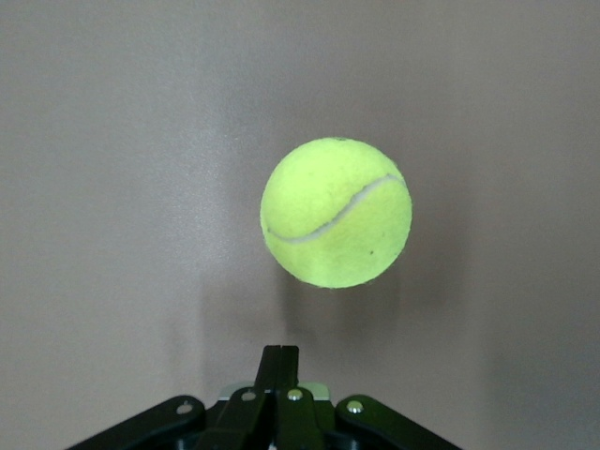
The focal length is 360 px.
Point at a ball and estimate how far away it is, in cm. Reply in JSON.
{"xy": [336, 206], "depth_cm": 13.4}
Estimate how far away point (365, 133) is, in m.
0.184
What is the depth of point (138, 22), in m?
0.174
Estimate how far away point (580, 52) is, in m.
0.187
